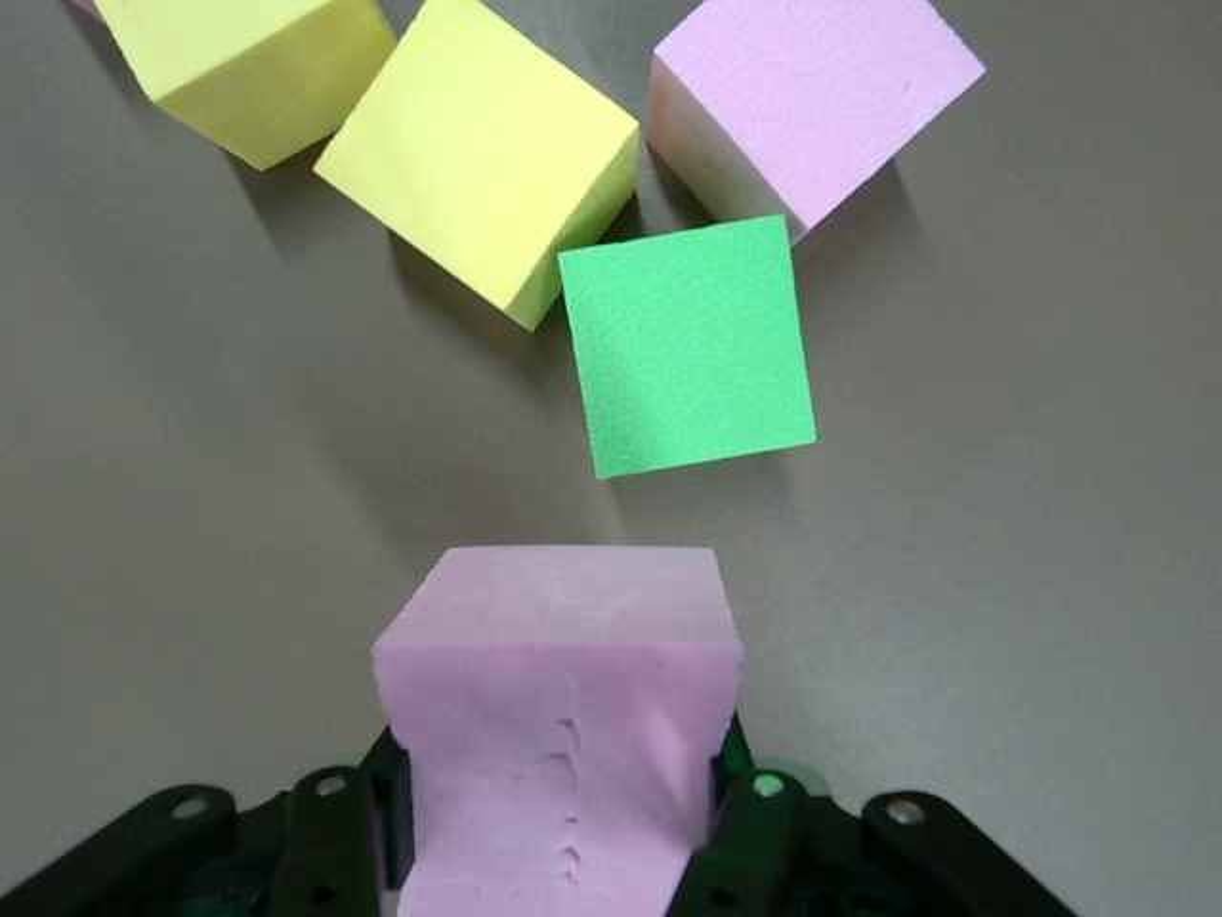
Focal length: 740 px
**Question:** On screen, is the pink block seen at column 558, row 682 positioned down or up compared with the yellow cube seen at column 478, row 144?
**Answer:** Down.

**Question:** Which way, closer to the camera or farther from it, must the pink block seen at column 558, row 682 be carried to arrive at the yellow cube seen at column 478, row 144?
**Answer:** Farther.

**Question:** In camera terms, the target is the yellow cube seen at column 478, row 144: what left/right, up/down and forward/back move should the green block seen at column 684, row 316 make to get there?
**Answer:** Left: 2.1 inches / up: 1.7 inches / back: 0.1 inches.

**Question:** Compared with 1 inch, is the green block seen at column 684, row 316 narrower? (Y/N)
**Answer:** N.

